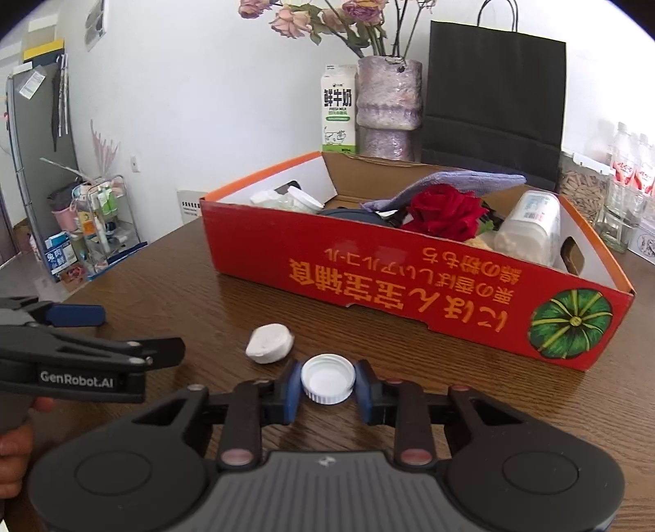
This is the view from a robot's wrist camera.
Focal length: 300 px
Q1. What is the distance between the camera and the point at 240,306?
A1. 23.5cm

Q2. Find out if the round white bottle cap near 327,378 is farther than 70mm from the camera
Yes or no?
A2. yes

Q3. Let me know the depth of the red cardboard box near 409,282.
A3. 18.6cm

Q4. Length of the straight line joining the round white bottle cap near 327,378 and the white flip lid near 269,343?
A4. 5.2cm

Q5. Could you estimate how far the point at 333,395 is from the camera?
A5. 14.6cm

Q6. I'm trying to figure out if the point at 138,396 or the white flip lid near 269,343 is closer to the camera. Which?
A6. the point at 138,396

